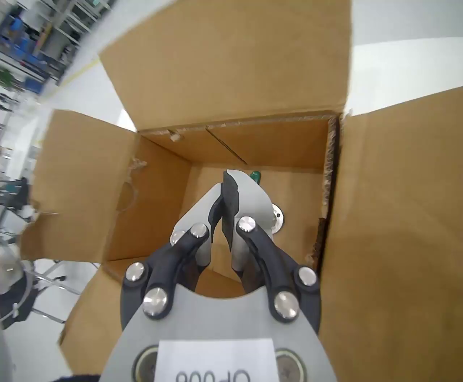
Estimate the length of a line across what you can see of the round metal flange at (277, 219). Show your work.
Actual span ≈ 4.1 cm
Endpoints: (277, 231), (278, 207)
Span in the image = √((278 − 277)² + (231 − 207)²) = 24 px
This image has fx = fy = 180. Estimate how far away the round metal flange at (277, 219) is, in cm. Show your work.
Distance = focal length × actual span ÷ span in the image = 180 × 4.1 ÷ 24 = 30.7 cm
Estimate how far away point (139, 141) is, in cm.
33.1
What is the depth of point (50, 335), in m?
1.690
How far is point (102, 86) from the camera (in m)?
2.428
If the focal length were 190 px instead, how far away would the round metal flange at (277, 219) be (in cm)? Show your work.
Distance = focal length × actual span ÷ span in the image = 190 × 4.1 ÷ 24 = 32.5 cm
